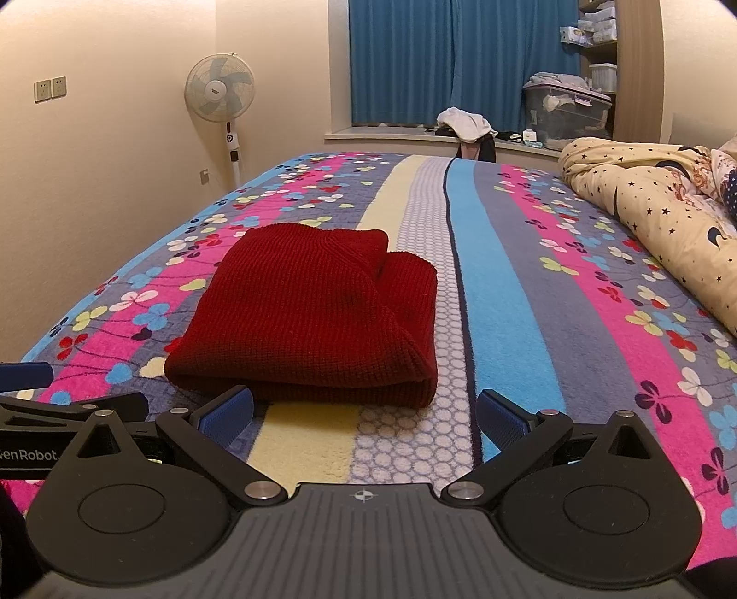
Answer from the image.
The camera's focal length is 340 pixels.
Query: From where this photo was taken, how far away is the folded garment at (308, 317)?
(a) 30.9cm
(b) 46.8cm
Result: (a)
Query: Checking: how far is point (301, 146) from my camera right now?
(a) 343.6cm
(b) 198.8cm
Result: (b)
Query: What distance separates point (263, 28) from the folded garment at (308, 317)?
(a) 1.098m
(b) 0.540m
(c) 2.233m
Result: (c)
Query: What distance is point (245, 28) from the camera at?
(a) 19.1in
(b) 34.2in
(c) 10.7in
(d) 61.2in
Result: (d)
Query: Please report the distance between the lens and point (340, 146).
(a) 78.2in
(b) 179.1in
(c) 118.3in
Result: (a)
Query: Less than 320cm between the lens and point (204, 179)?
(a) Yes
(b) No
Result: (a)
